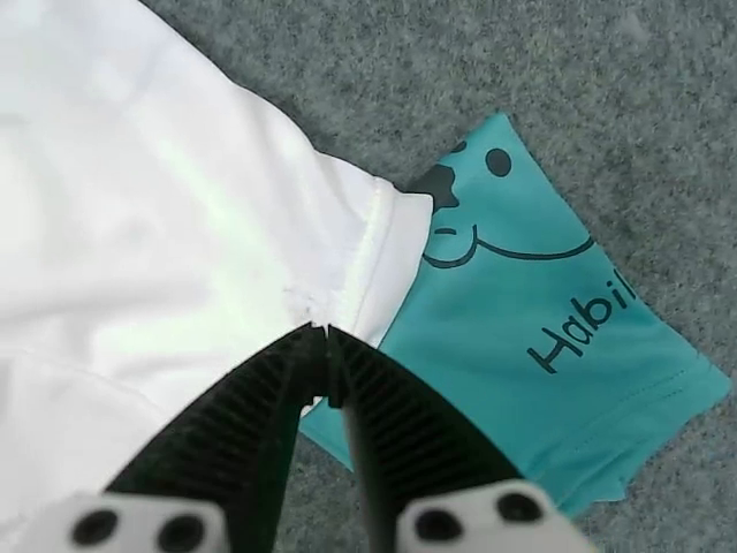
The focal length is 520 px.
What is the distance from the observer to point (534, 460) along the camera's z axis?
9.01 inches

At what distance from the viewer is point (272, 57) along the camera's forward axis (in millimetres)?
194

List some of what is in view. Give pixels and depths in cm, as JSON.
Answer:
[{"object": "folded teal shirt", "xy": [518, 311], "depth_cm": 21.4}]

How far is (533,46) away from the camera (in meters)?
0.21

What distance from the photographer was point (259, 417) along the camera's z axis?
98 mm

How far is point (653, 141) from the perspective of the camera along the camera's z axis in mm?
236

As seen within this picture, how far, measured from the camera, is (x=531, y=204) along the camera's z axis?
0.20m

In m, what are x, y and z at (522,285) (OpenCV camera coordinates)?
(0.065, 0.006, 0.213)

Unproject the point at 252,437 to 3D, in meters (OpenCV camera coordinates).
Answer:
(-0.019, 0.030, 0.093)

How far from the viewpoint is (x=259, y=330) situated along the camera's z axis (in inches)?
7.43

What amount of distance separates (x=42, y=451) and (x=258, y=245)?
11.4 centimetres

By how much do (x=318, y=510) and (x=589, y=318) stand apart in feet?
0.49

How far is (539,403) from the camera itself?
22.0 centimetres

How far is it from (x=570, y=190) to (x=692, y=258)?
7.6 centimetres

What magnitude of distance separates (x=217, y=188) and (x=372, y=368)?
0.10 m

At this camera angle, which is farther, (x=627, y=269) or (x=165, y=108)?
(x=627, y=269)

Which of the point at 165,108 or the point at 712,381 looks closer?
the point at 165,108
